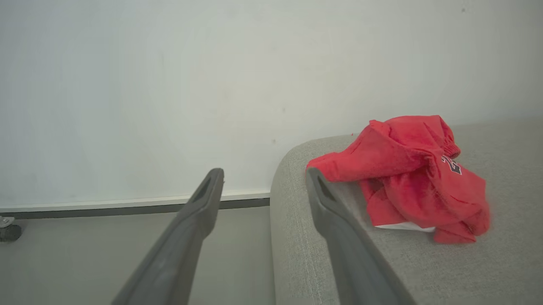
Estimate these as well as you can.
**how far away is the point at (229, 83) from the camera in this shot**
approx. 471 millimeters

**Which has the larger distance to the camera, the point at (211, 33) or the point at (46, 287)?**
the point at (46, 287)

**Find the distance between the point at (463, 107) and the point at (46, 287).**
approx. 1225 millimeters

